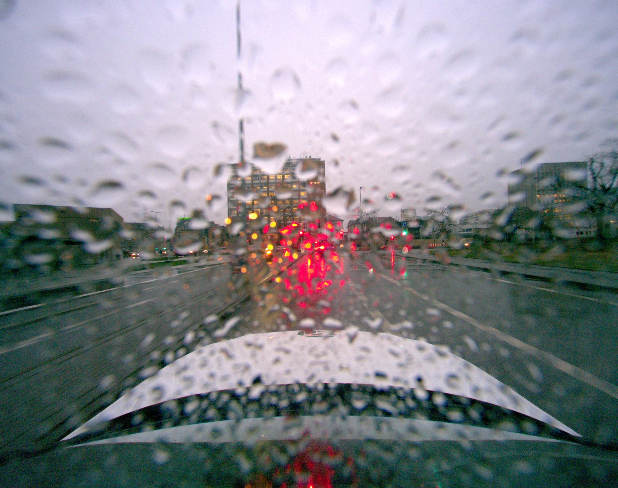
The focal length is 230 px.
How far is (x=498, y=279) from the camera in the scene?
9244 mm

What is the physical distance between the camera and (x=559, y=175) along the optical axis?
2582 cm

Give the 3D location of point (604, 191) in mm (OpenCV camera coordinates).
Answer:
(28566, -4967, 22720)

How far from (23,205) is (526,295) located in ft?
158

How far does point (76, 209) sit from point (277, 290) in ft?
130

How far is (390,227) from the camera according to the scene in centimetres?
2737

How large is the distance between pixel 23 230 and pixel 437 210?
42.4m

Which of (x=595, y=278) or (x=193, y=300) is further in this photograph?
(x=595, y=278)

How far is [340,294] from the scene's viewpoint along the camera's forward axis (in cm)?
3391

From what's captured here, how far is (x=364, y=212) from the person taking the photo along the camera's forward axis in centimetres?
2798

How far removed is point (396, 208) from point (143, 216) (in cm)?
2514

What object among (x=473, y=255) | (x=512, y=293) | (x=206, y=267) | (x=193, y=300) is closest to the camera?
(x=193, y=300)

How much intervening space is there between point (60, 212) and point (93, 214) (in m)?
3.13

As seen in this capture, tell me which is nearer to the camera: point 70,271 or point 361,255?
point 70,271

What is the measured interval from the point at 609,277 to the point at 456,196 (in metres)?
17.9

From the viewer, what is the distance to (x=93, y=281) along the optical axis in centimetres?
1143

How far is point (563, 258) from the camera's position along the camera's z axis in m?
12.9

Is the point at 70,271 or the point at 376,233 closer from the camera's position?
the point at 70,271

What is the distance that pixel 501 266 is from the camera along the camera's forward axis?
12861 millimetres

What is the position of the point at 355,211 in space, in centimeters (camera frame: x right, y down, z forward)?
(680, -490, 3717)

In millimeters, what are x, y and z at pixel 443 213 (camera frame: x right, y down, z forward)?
(14174, -3187, 25258)

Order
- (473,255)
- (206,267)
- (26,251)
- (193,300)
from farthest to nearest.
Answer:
(26,251) > (473,255) > (206,267) > (193,300)

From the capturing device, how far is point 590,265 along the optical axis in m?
11.1
